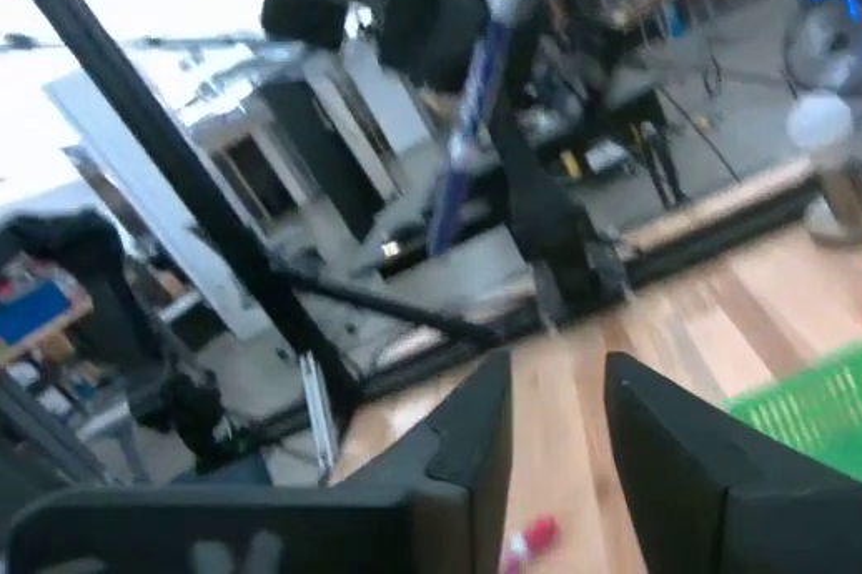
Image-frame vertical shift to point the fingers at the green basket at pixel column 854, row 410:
down
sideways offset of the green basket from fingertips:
235mm to the right
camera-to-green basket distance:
377mm
